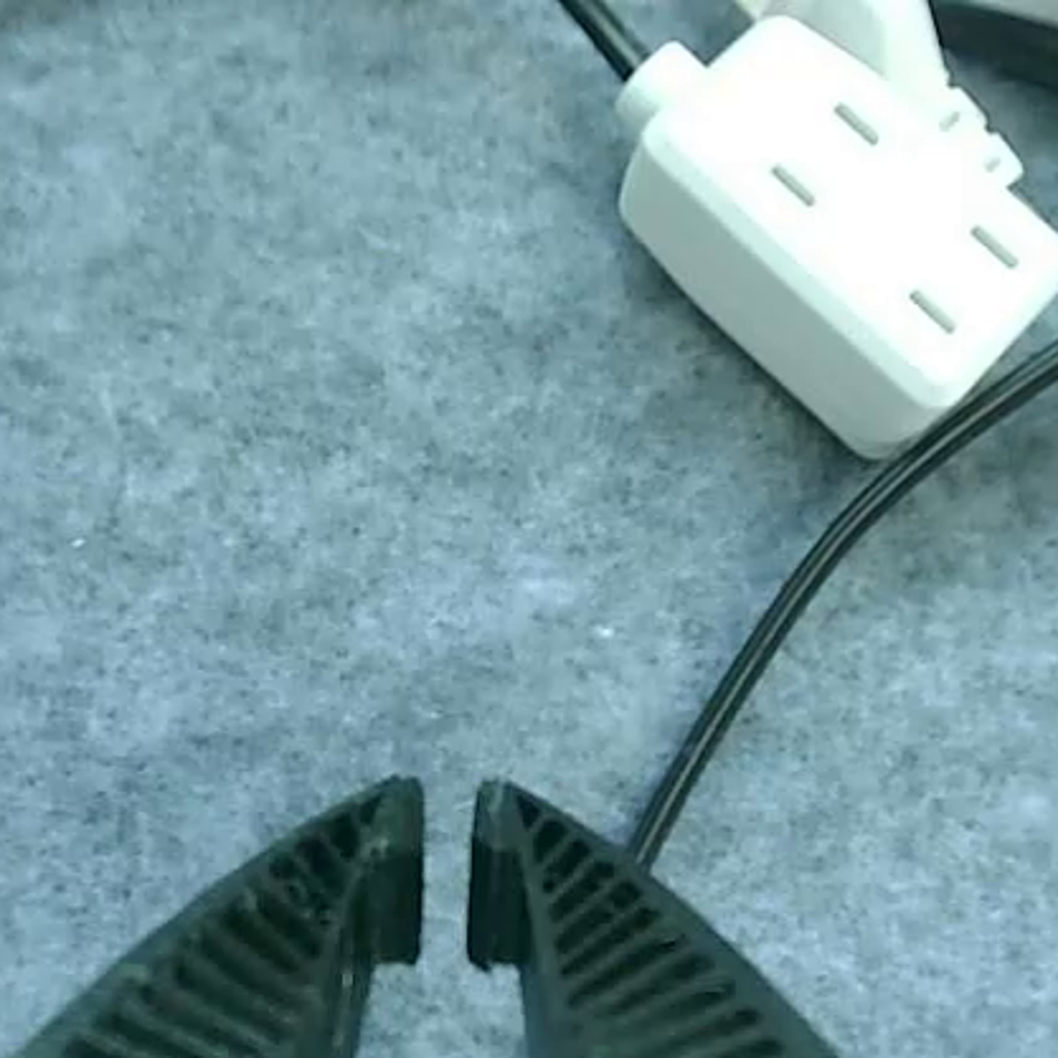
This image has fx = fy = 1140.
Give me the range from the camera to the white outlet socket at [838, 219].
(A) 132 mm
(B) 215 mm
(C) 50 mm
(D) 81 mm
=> A
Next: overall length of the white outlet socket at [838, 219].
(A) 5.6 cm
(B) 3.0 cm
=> A
